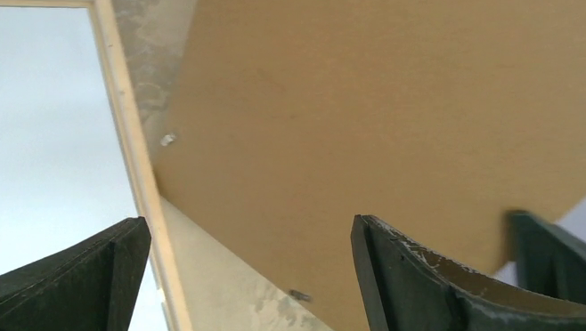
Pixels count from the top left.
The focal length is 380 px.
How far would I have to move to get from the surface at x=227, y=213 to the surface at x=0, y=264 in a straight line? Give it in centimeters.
Straight line: 20.5 centimeters.
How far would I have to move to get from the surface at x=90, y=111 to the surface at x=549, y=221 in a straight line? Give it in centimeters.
Straight line: 39.9 centimeters.
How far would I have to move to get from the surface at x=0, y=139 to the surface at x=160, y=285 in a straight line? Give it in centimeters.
Straight line: 21.5 centimeters.
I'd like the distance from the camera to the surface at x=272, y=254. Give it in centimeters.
Around 37.6 centimeters.
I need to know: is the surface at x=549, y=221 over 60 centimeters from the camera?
no
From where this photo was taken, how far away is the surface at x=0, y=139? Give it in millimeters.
Its depth is about 321 millimeters.
